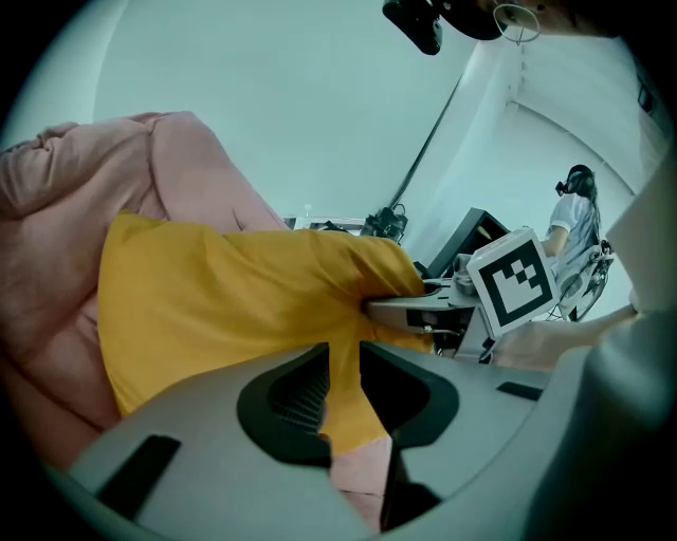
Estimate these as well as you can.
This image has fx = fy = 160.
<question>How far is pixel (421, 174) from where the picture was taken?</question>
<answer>It's about 1.060 m away.</answer>
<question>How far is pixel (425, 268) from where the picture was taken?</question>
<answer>It's about 1.874 m away.</answer>
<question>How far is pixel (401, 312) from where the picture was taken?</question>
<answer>It's about 0.161 m away.</answer>
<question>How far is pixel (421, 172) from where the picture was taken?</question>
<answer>It's about 1.056 m away.</answer>
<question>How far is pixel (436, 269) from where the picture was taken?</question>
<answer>It's about 1.504 m away.</answer>
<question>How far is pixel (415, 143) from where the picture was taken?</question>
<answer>It's about 0.872 m away.</answer>
